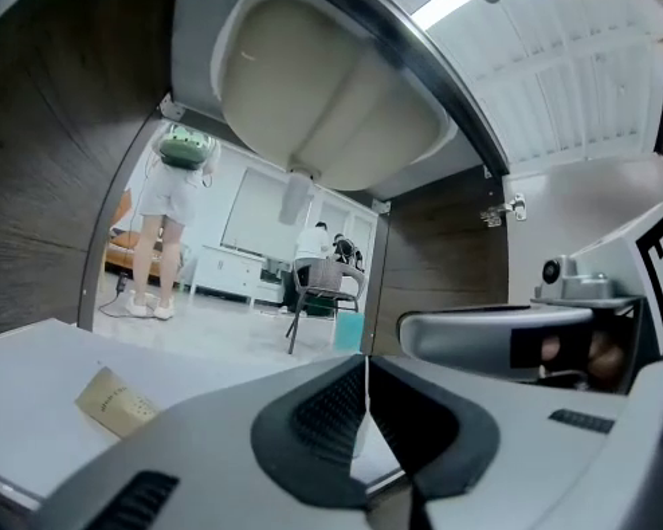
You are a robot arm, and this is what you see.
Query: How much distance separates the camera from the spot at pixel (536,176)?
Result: about 0.269m
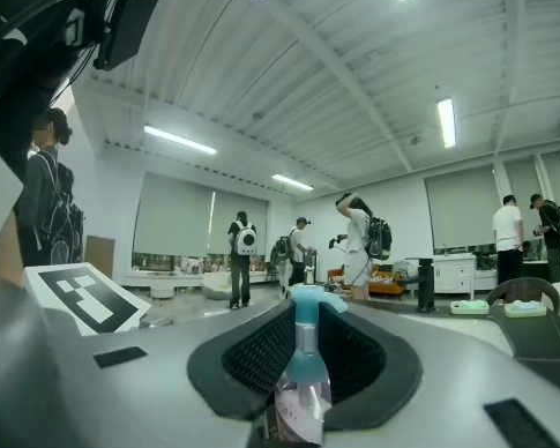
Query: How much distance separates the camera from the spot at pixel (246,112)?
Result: about 2.267m
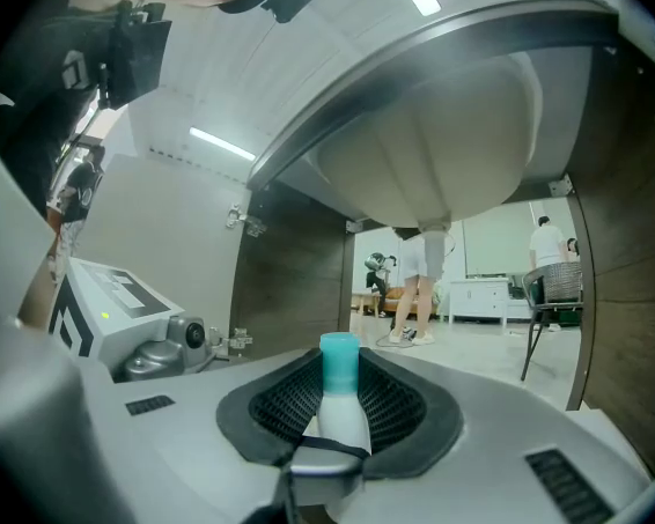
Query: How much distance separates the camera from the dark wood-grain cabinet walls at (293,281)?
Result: about 0.513m
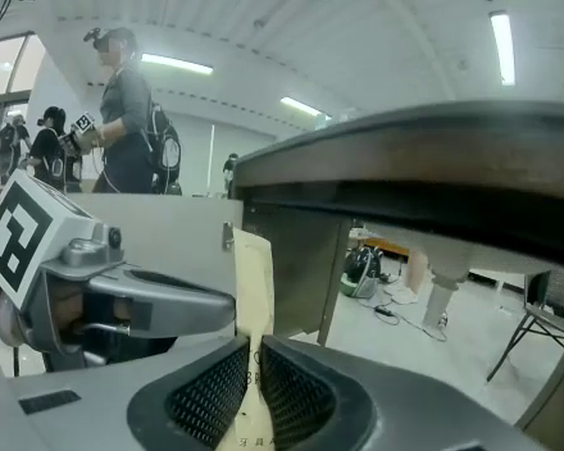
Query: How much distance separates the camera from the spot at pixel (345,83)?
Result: about 2.952m
